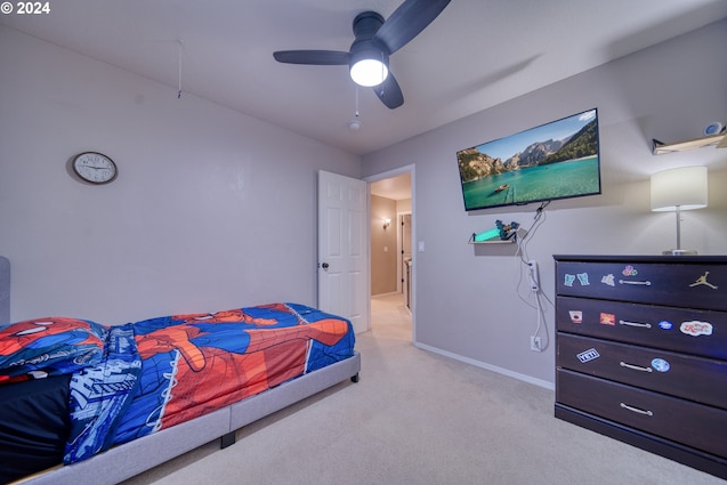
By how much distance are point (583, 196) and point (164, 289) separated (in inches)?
146

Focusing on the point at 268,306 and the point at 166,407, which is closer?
the point at 166,407

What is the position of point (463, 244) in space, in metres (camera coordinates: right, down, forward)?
(1.11, 0.02, 2.93)

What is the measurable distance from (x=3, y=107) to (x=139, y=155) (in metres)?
0.73

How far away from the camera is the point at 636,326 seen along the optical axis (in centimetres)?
165

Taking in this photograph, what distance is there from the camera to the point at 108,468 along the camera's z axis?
124cm

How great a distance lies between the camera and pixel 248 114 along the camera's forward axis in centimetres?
293

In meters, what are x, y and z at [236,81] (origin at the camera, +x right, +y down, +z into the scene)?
(-1.12, -1.43, 2.34)

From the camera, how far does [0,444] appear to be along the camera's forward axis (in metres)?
1.06

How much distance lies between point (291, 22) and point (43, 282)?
2526 millimetres

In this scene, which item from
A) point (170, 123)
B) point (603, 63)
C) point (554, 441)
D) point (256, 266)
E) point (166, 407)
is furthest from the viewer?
point (256, 266)

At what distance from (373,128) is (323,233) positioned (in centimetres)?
143

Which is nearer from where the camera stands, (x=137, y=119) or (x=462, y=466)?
(x=462, y=466)

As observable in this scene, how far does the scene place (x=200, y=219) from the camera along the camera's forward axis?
2.62 meters

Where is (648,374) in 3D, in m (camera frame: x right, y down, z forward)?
(1.71, 0.80, 1.60)

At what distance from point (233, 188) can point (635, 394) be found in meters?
3.63

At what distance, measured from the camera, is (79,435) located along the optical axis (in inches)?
46.4

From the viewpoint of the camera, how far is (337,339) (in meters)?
2.26

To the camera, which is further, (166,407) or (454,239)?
(454,239)

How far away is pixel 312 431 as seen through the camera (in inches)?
69.3

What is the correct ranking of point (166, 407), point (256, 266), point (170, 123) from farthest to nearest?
point (256, 266) → point (170, 123) → point (166, 407)

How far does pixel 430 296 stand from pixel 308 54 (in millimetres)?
2669

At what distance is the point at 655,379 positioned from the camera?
1.57 m
